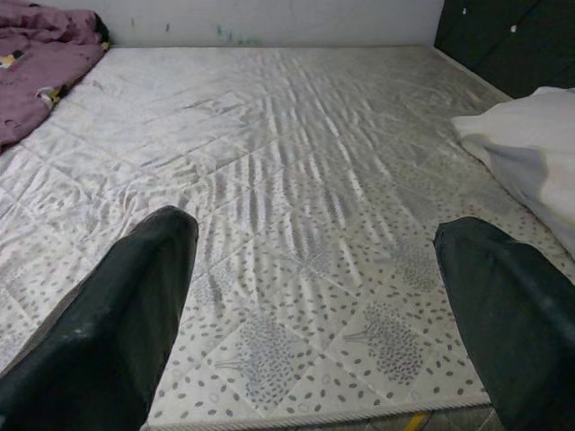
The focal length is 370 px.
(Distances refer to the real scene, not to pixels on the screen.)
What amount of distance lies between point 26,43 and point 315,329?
1.310 meters

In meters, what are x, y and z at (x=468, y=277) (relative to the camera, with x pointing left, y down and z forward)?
(-0.043, 0.015, 0.087)

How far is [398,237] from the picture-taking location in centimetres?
58.6

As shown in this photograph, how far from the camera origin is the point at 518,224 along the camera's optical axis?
24.78 inches

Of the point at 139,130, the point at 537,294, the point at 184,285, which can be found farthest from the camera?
the point at 139,130

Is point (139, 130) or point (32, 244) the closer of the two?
point (32, 244)

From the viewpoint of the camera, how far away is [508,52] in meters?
1.049

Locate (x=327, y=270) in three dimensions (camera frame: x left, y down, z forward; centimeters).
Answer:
(-5.7, 8.3, 52.4)

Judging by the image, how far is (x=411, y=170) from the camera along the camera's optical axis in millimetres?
747

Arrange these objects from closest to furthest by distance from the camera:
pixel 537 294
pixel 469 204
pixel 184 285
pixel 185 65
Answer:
pixel 537 294
pixel 184 285
pixel 469 204
pixel 185 65

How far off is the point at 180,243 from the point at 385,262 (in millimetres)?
489

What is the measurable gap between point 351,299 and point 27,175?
639 mm

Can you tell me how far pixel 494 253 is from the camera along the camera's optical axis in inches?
3.03

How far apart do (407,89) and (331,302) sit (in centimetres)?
82.9

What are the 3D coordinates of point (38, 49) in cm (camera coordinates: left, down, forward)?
(77.5, -50.9, 114.2)

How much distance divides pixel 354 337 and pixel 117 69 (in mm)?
1096

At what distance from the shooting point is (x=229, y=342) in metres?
0.433

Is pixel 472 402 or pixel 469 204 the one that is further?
pixel 469 204

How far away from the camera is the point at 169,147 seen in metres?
0.778

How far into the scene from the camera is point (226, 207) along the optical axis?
62.6 cm

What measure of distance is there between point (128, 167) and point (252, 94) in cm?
43.6

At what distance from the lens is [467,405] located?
387 millimetres

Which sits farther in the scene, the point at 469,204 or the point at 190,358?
the point at 469,204
